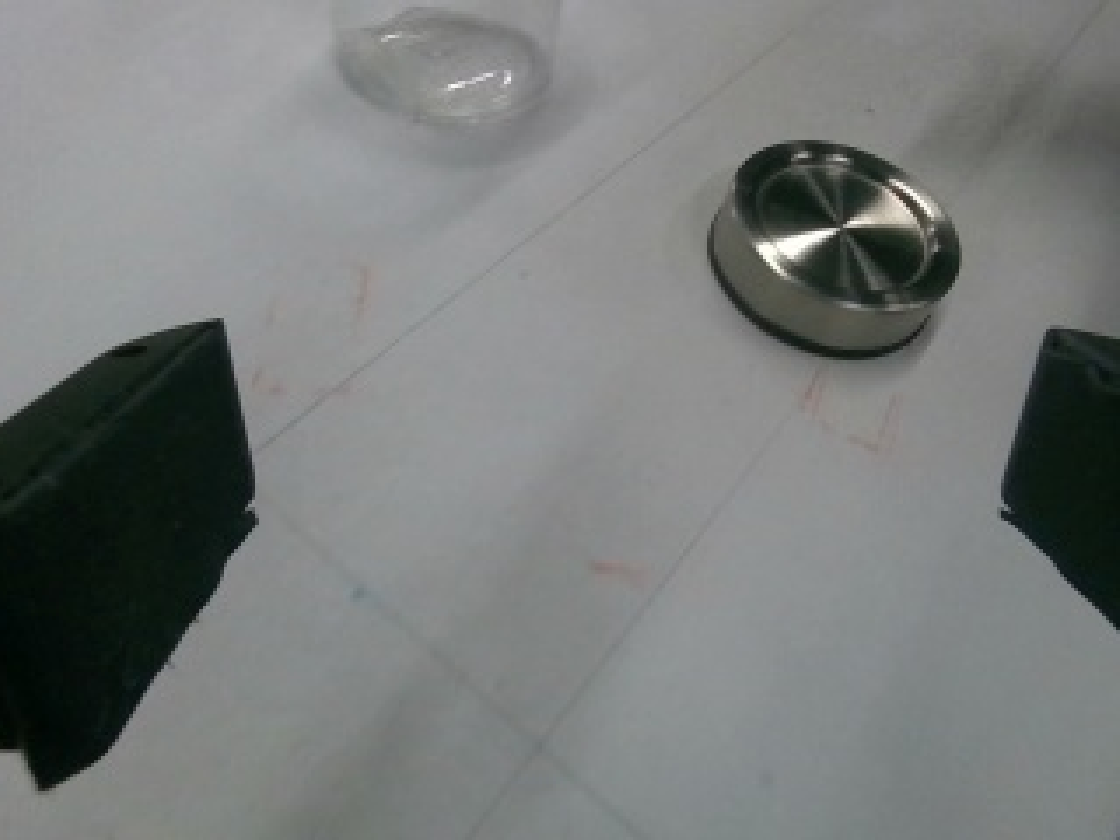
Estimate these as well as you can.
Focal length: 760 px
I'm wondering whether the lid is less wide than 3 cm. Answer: No
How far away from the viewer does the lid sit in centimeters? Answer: 21.7 cm
